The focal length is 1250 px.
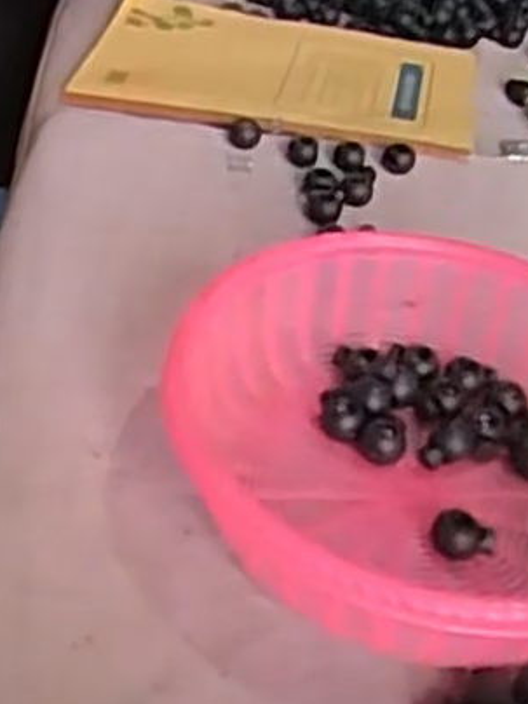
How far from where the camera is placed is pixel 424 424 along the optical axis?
452mm

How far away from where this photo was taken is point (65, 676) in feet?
1.198

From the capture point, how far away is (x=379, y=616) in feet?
1.127

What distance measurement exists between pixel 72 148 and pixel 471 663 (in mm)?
333

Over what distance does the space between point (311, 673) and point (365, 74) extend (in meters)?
0.411

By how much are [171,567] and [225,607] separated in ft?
0.071

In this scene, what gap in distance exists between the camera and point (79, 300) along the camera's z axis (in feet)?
1.630

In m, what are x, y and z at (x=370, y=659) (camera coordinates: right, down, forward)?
(0.031, 0.089, 0.381)

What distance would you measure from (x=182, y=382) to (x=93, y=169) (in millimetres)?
233

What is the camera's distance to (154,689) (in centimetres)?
36.4

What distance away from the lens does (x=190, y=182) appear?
583 mm

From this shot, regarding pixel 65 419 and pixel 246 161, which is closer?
pixel 65 419

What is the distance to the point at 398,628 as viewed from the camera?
34.7cm

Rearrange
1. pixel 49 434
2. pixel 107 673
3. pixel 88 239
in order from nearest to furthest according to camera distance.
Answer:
pixel 107 673 < pixel 49 434 < pixel 88 239

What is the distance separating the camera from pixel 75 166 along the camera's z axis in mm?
589

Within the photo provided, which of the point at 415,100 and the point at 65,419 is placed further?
the point at 415,100

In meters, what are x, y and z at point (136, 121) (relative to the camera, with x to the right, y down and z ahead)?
(-0.065, -0.117, 0.629)

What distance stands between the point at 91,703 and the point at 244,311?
148 mm

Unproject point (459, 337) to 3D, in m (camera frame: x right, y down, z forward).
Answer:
(0.073, -0.006, 0.479)

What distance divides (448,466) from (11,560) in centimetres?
15.2

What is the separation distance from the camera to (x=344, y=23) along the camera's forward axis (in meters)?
0.766

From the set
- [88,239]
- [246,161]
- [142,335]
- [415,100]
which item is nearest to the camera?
[142,335]

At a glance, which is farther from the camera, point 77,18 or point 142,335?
point 77,18
